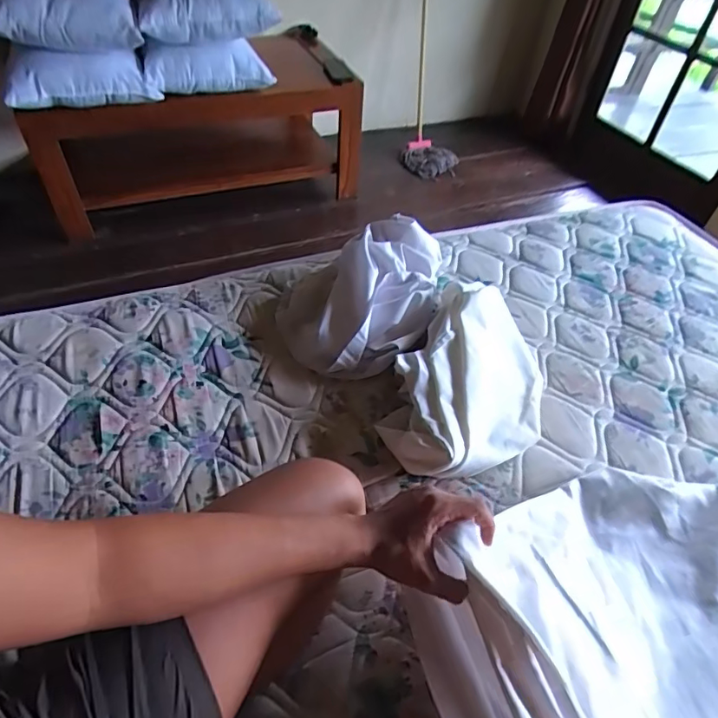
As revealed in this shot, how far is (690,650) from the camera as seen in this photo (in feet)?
1.788

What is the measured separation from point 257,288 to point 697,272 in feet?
3.035

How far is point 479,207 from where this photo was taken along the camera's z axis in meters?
2.418

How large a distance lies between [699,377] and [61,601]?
0.965 m

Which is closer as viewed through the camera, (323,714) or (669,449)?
(323,714)

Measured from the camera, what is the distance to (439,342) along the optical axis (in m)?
0.789

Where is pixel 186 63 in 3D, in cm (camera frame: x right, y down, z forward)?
(-55.0, -94.4, 163.1)

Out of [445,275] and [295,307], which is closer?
[295,307]

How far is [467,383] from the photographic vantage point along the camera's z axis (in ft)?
2.415

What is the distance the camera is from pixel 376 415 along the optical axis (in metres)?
0.767

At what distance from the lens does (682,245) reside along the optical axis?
116.4 cm

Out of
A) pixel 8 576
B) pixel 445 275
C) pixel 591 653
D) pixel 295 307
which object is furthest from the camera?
pixel 445 275

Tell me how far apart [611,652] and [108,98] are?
1833 mm

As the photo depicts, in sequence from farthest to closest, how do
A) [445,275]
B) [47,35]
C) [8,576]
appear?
[47,35], [445,275], [8,576]

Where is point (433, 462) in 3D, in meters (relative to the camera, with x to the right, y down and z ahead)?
(0.098, 0.136, 0.672)

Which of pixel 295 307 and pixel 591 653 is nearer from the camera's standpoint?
pixel 591 653

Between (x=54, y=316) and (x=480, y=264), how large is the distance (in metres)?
0.817

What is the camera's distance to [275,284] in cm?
96.6

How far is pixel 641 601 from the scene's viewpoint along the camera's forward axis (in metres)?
0.589

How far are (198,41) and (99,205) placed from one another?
67.6cm

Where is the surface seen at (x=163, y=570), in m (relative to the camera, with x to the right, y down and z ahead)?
(-0.154, 0.166, 0.402)

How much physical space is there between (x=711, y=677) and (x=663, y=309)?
2.246 feet

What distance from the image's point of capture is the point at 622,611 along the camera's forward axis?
0.571 m
